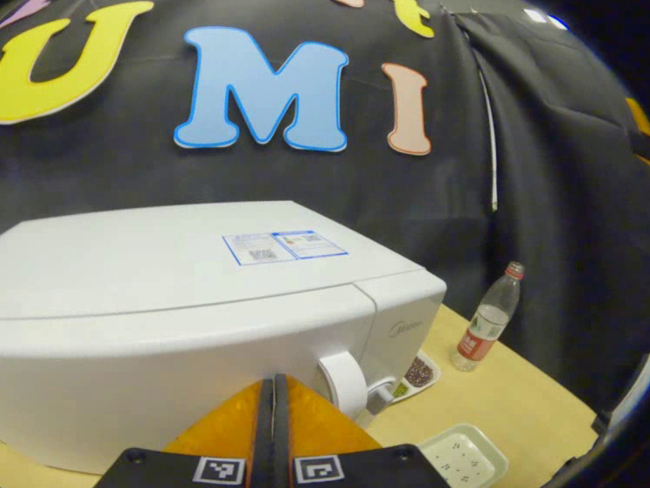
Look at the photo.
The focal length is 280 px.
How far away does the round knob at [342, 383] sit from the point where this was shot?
14.0 cm.
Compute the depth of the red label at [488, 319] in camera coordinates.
39.1 cm.
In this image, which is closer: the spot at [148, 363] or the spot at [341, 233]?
The spot at [148, 363].
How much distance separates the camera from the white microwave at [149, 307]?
11.6 cm.
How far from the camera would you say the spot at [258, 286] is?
15.6 cm.
